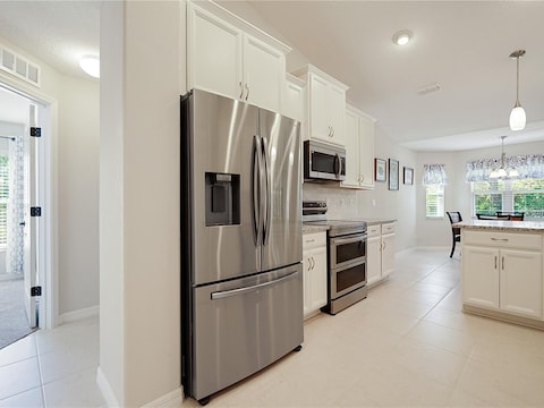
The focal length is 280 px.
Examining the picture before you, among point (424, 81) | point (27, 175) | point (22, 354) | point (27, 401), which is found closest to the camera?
point (27, 401)

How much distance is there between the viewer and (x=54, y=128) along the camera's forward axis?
2.65 meters

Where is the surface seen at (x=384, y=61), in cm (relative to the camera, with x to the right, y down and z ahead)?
(144, -182, 358)

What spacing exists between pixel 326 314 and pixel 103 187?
2.30 m

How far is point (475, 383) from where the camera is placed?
1.75 m

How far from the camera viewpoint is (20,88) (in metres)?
2.34

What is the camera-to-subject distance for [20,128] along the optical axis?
4.55 metres

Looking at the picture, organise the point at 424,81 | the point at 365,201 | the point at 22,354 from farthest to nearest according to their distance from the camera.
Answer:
the point at 365,201 > the point at 424,81 > the point at 22,354

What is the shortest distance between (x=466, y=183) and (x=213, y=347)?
7584 mm

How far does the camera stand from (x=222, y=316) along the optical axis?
5.41 feet

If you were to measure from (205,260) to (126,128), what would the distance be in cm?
81

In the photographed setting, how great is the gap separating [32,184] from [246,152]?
2.29 metres

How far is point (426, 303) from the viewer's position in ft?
10.4

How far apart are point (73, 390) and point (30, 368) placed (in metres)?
0.52

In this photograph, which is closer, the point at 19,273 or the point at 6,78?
the point at 6,78

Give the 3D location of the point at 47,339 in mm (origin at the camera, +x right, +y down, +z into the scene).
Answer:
(-1918, 1155, 2388)

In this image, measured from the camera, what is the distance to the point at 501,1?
2.59 meters

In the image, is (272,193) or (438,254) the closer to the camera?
(272,193)

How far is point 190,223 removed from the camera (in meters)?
1.58

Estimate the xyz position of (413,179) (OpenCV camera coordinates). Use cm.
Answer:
(343, -59, 681)

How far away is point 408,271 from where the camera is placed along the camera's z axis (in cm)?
467

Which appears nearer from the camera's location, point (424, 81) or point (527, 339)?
point (527, 339)

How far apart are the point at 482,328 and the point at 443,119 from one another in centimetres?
373
